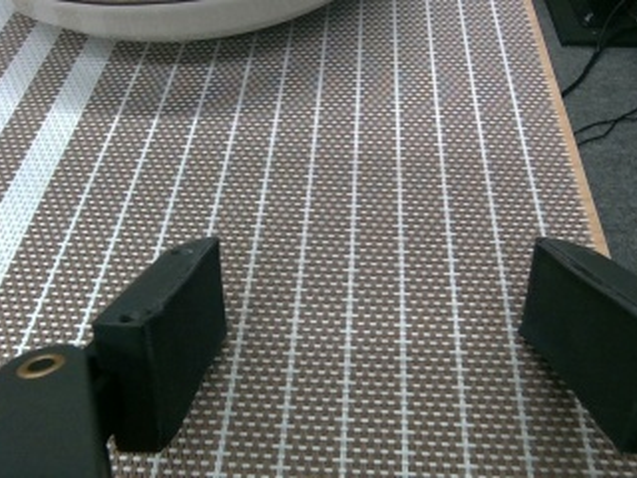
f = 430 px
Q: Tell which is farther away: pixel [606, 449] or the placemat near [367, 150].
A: The placemat near [367, 150].
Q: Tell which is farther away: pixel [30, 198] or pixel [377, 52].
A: Pixel [377, 52].
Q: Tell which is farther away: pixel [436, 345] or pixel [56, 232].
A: Pixel [56, 232].
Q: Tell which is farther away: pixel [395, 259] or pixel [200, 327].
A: Pixel [395, 259].
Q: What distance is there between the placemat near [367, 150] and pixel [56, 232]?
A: Approximately 3.5 in.
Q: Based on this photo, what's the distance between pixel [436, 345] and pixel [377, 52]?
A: Approximately 4.1 in.
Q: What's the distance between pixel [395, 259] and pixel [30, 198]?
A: Approximately 4.1 in.
